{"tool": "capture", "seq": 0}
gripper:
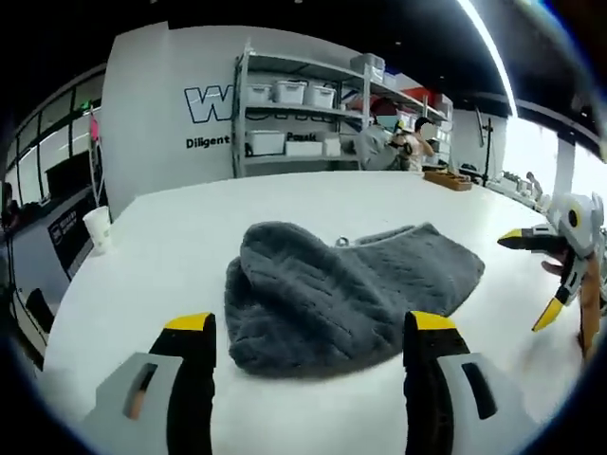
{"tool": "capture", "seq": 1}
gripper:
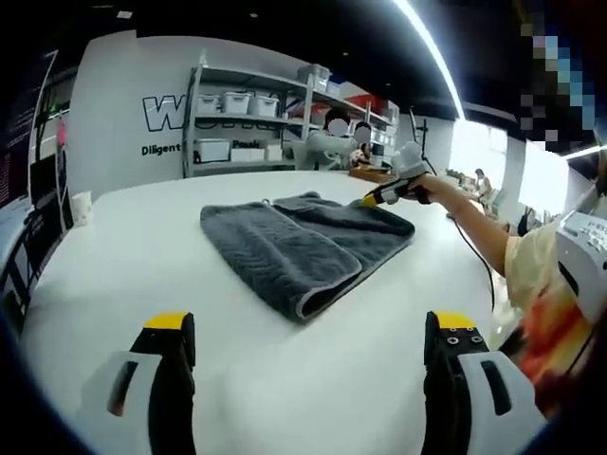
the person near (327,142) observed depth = 160cm
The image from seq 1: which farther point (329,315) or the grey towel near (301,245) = the grey towel near (301,245)
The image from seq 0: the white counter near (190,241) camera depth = 33cm
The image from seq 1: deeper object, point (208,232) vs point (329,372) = point (208,232)
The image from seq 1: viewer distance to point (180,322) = 8cm
